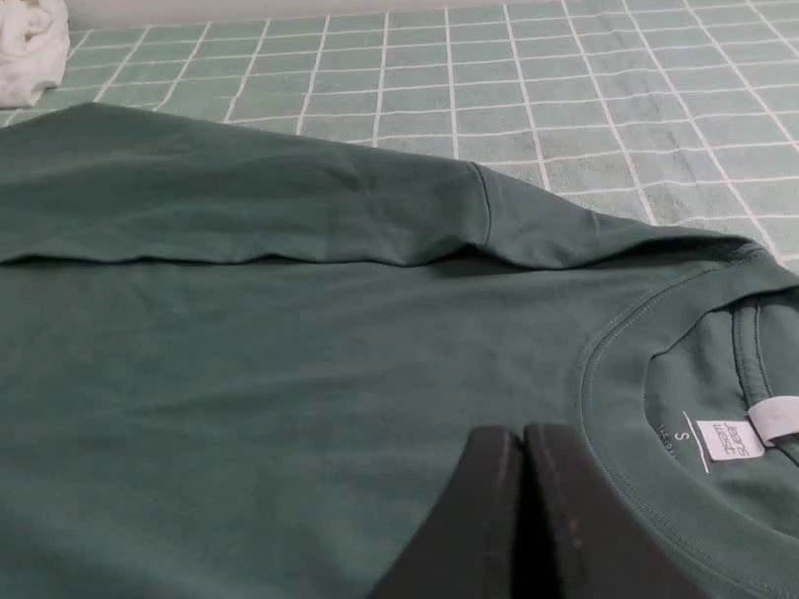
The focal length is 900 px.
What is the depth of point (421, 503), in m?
0.307
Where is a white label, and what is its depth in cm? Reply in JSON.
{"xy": [732, 438], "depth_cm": 32.4}
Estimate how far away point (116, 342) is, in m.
0.387
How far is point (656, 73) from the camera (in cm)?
60.8
